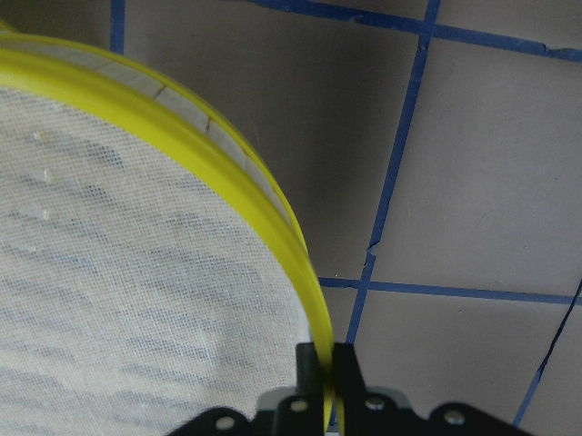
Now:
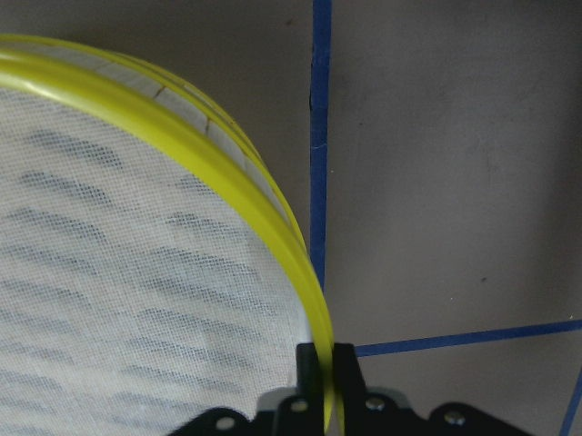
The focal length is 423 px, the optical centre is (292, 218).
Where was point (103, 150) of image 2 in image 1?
moved
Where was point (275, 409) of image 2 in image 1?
on the gripper
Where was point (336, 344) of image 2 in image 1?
on the gripper
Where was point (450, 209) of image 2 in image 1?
hidden
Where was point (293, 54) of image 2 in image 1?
[94, 23]
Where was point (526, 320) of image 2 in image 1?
hidden
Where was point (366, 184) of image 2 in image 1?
hidden
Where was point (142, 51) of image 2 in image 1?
out of view
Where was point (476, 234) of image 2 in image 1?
hidden
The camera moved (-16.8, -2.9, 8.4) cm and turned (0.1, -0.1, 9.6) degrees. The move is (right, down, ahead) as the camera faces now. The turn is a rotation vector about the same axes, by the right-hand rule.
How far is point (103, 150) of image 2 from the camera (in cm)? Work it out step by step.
Match in image 1: it moved, so can't triangulate
Depth: about 14.5 cm
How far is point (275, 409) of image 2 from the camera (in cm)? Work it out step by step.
Match in image 1: it moves with the camera, so can't triangulate
Depth: about 11.6 cm
